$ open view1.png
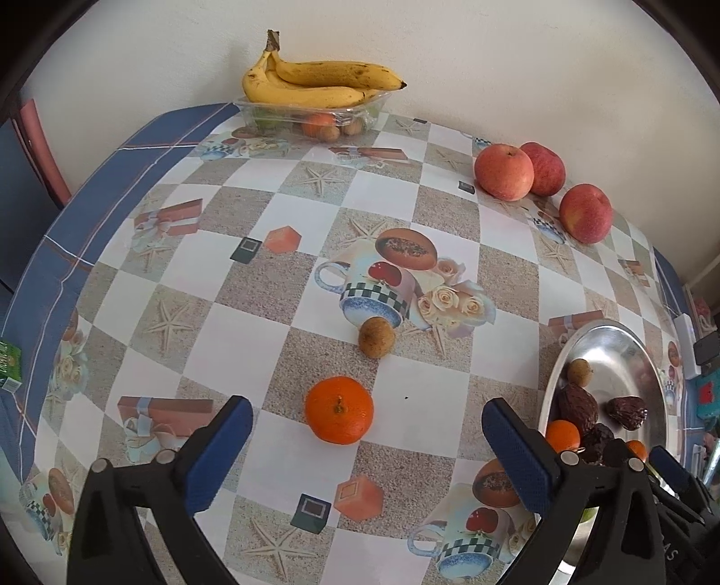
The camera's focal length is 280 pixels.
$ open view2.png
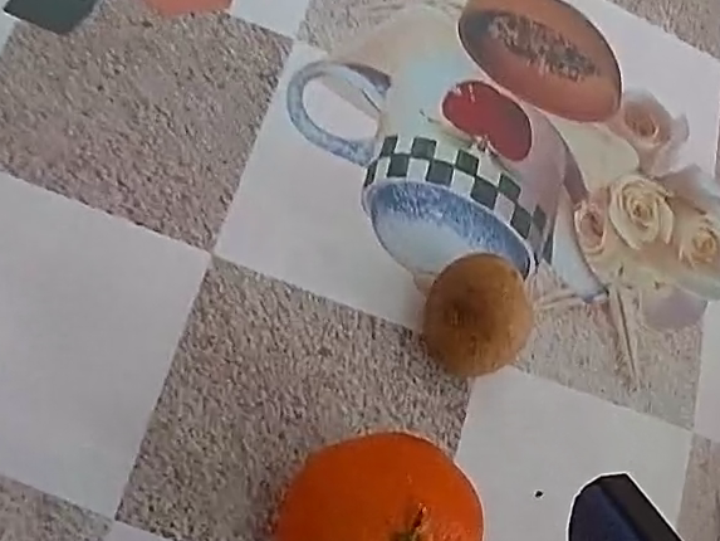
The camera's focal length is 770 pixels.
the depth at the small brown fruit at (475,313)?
15.7 centimeters.

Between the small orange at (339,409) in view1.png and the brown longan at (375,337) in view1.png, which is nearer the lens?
The small orange.

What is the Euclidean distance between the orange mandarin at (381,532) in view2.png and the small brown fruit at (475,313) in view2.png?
5.3 centimeters.

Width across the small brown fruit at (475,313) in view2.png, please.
2.5 centimeters.

